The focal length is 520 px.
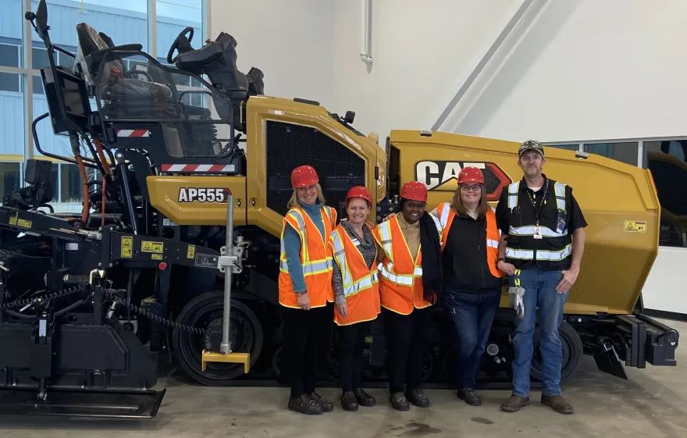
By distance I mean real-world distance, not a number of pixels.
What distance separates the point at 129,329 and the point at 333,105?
293 inches

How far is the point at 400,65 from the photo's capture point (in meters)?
8.97

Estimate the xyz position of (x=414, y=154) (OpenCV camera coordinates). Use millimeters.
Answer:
(577, -529, 4258)

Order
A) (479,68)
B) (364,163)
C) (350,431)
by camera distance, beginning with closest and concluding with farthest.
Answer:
1. (350,431)
2. (364,163)
3. (479,68)

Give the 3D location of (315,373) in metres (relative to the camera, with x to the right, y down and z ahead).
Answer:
(-0.20, 1.09, 3.69)

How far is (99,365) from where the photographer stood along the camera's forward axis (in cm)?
352

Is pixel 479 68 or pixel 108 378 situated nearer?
pixel 108 378

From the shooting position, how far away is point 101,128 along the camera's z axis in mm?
4055

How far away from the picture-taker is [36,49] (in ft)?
27.7

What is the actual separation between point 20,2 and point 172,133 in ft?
21.0

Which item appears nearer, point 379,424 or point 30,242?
point 379,424

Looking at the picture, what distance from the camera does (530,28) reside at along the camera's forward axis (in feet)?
24.9

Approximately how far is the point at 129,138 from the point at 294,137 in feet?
4.10

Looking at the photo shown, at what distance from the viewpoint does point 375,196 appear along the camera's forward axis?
3.97m

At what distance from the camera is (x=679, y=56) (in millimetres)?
6465

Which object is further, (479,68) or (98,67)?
(479,68)

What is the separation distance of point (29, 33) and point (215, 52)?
6.08 meters

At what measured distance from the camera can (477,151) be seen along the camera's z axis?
169 inches

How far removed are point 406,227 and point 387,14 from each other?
663 centimetres

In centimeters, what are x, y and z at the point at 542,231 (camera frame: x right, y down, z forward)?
(135, 8, 354)

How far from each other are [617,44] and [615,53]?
111 millimetres

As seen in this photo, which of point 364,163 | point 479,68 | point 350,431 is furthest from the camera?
point 479,68

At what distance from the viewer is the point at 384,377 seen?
14.0 feet
